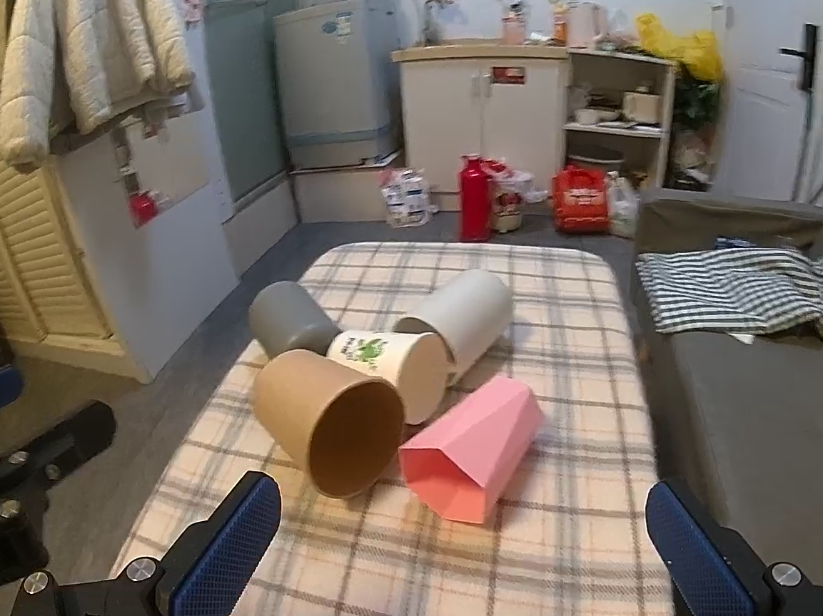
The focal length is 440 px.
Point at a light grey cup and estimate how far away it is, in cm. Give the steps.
Position in the image: (467, 316)
Edges: (433, 292), (492, 346)
Span in the image = √((492 − 433)² + (346 − 292)²) = 80 px
Real span ≈ 7.2 cm
Distance = focal length × real span ÷ span in the image = 440 × 7.2 ÷ 80 = 39.6 cm
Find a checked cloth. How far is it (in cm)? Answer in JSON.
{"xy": [751, 294], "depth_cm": 77.8}
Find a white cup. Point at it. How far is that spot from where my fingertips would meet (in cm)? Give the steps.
Where the fingertips would meet: at (469, 471), depth ≈ 12.9 cm
White cup: at (393, 369), depth ≈ 30.7 cm
Ahead = object depth − fingertip depth = 30.7 − 12.9 = 17.8 cm
Right of the fingertips ≈ -5.2 cm
Down from the fingertips ≈ -2.3 cm
Total distance = √(ahead² + right² + down²) = √(17.8² + (-5.2)² + (-2.3)²) = 18.7 cm
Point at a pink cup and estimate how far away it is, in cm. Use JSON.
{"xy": [472, 460], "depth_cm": 24.8}
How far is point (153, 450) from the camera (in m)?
0.936
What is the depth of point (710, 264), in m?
0.875
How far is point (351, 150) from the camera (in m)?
1.808
